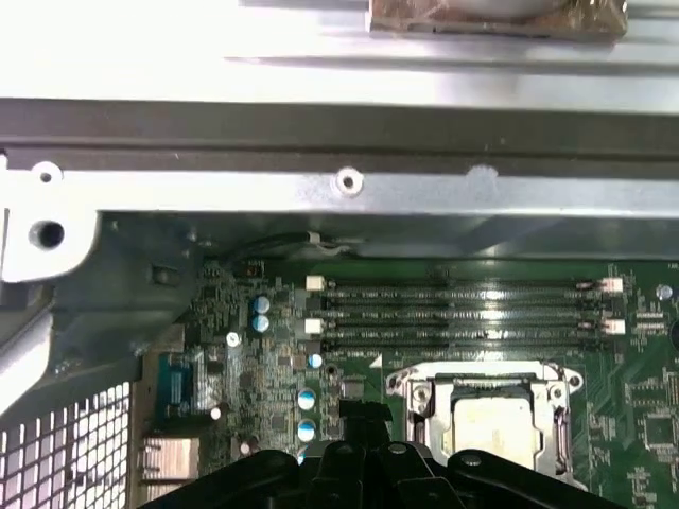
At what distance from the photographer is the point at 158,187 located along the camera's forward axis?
0.07 meters

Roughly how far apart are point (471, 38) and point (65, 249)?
26.5 cm

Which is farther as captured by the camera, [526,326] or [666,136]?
[526,326]

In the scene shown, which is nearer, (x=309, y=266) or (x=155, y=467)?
(x=155, y=467)

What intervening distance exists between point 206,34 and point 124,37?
0.05 meters

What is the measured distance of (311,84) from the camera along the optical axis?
0.25m

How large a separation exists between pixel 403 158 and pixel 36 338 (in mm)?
76

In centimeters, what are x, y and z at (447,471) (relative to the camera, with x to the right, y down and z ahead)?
(2.7, 5.2, 10.4)

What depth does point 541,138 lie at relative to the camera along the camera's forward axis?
72mm

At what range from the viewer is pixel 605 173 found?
7.4 centimetres

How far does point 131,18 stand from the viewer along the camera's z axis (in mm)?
245

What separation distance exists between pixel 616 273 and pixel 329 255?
157 millimetres

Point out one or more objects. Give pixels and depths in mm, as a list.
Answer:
- motherboard [266, 371]: 215 mm

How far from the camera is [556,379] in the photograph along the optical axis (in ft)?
0.71

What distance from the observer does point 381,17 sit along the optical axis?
0.25 m

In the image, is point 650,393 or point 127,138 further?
point 650,393

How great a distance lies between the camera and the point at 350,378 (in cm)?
21.5

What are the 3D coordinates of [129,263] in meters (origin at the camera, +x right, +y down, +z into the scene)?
(-0.056, 0.001, 0.113)
